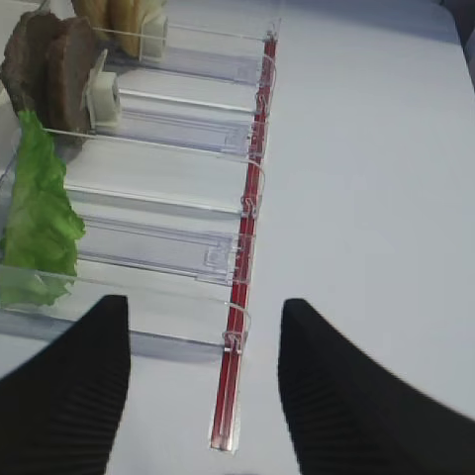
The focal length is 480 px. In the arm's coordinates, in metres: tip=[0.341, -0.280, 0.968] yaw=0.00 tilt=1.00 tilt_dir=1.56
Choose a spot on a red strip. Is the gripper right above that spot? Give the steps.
Red strip: pixel (232, 358)
Going straight down, the gripper lands at: (204, 455)
Gap right in the image: about 0.017 m
Gap up in the image: about 0.054 m
Image right, in the arm's axes = (cos(yaw), sin(yaw)) = (cos(0.00), sin(0.00)) = (1.000, 0.000)
Image up, in the arm's axes = (-sin(yaw), cos(yaw)) = (0.000, 1.000)
Move = gap right * image right + gap up * image up = 0.017 * (1.000, 0.000) + 0.054 * (0.000, 1.000) = (0.017, 0.054) m
Goal = tip + move = (0.341, -0.280) + (0.017, 0.054) = (0.358, -0.226) m
Distance to move = sqrt(0.017^2 + 0.054^2) = 0.057 m
Lined up (within 0.02 m)? 0.057 >= 0.02, so no
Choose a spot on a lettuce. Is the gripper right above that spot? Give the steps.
Lettuce: pixel (45, 230)
Going straight down, the gripper lands at: (204, 455)
Gap right in the image: about -0.089 m
Gap up in the image: about 0.102 m
Image right, in the arm's axes = (cos(yaw), sin(yaw)) = (cos(0.00), sin(0.00)) = (1.000, 0.000)
Image up, in the arm's axes = (-sin(yaw), cos(yaw)) = (0.000, 1.000)
Move = gap right * image right + gap up * image up = -0.089 * (1.000, 0.000) + 0.102 * (0.000, 1.000) = (-0.089, 0.102) m
Goal = tip + move = (0.341, -0.280) + (-0.089, 0.102) = (0.252, -0.178) m
Distance to move = sqrt((-0.089)^2 + 0.102^2) = 0.135 m
Lined up (within 0.02 m)? 0.135 >= 0.02, so no
